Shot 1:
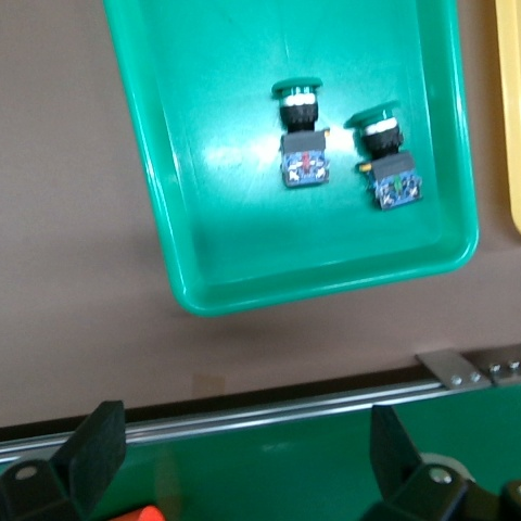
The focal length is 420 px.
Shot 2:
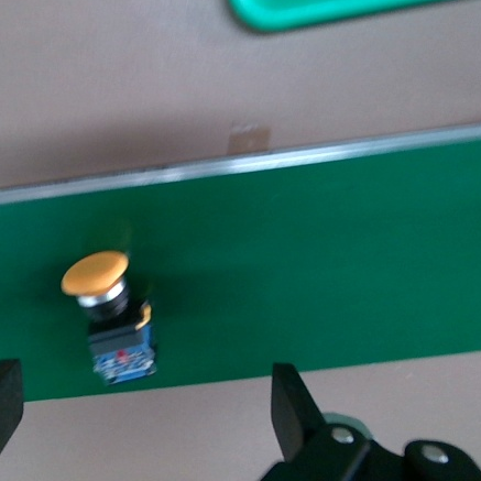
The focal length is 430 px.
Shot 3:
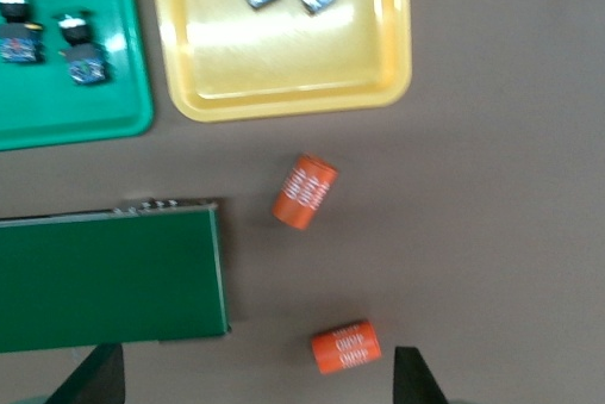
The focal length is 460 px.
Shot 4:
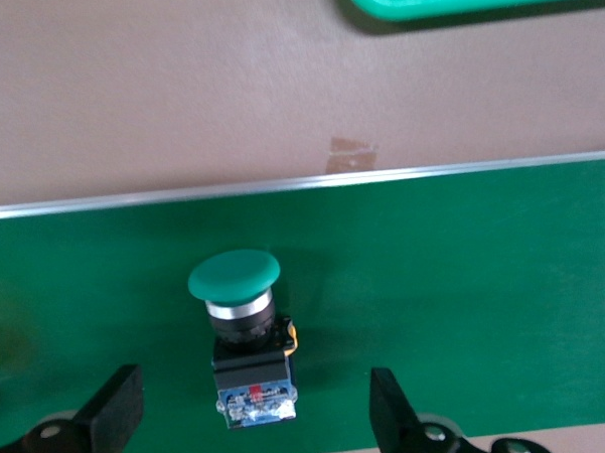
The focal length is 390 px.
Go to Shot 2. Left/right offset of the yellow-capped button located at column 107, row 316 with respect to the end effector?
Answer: Left by 3.0 centimeters.
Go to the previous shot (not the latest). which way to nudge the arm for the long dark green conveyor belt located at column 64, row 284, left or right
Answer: Left.
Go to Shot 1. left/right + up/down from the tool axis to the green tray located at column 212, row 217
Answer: Left by 4.4 centimeters / up by 7.5 centimeters.
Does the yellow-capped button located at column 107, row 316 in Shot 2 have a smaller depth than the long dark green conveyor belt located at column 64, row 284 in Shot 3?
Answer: Yep.
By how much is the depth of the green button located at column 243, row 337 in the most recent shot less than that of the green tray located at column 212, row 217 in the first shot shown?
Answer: 19.3 centimeters.
